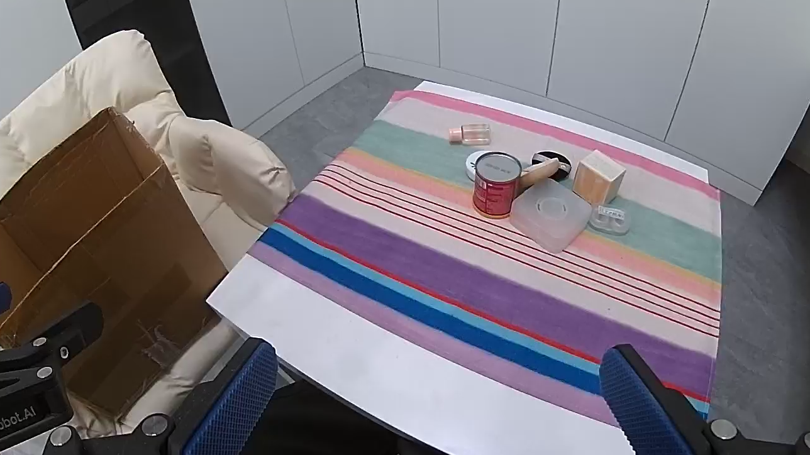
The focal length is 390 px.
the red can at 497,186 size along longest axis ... 7.9 cm
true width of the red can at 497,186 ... 5.1 cm
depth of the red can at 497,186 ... 42.6 cm
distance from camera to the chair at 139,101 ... 52.9 cm
